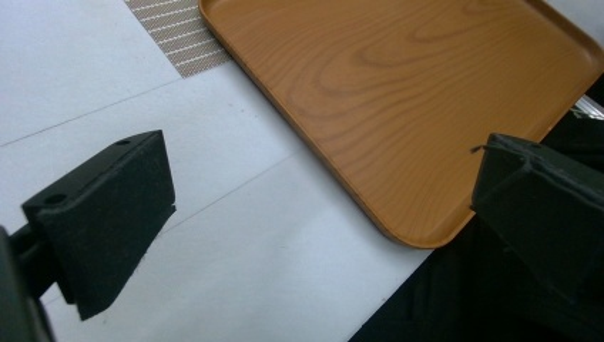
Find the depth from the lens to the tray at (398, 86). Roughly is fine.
Depth: 0.26 meters.
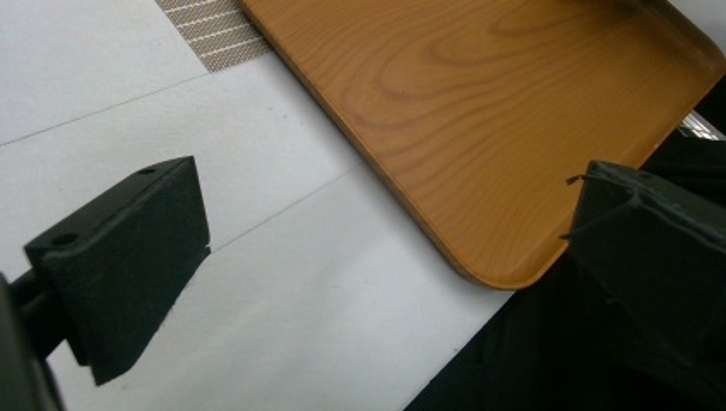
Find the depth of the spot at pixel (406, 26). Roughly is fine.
Depth: 0.26 meters.
